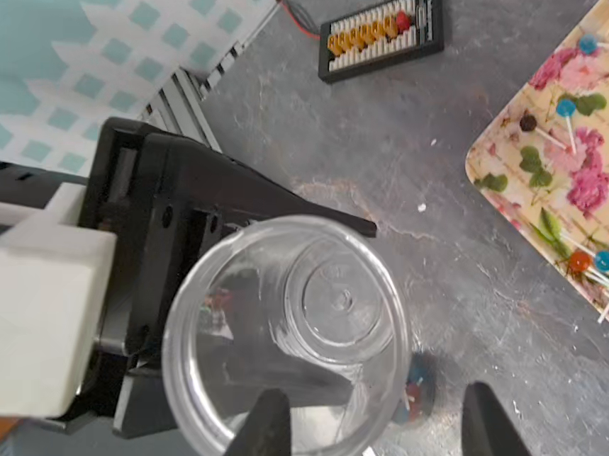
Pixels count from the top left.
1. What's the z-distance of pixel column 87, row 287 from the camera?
10.6 cm
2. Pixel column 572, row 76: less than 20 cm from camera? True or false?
false
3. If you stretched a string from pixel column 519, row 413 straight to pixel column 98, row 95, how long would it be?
63.4 cm
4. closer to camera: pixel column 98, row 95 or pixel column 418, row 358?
pixel column 418, row 358
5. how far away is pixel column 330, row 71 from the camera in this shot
50.6 cm
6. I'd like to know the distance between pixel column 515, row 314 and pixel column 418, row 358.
8.8 cm
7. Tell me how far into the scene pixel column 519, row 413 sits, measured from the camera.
35.3 cm
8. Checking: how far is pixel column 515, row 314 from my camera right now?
36.5 cm
